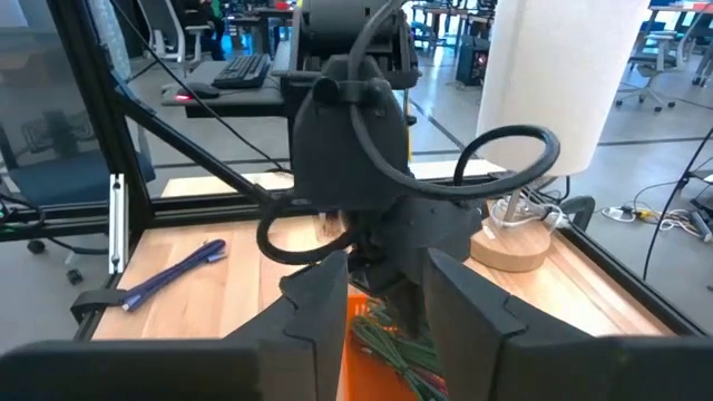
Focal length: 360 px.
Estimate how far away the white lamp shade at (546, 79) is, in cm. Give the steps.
Real size ≈ 14.9 cm
Endpoints: (487, 70), (615, 90)
Size in the image = √((615 − 487)² + (90 − 70)²) = 130 px
Depth = focal length × real size / size in the image = 360 × 14.9 / 130 = 41.3 cm
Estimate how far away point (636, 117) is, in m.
4.002
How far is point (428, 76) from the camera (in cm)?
528.4
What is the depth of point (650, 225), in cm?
221.8
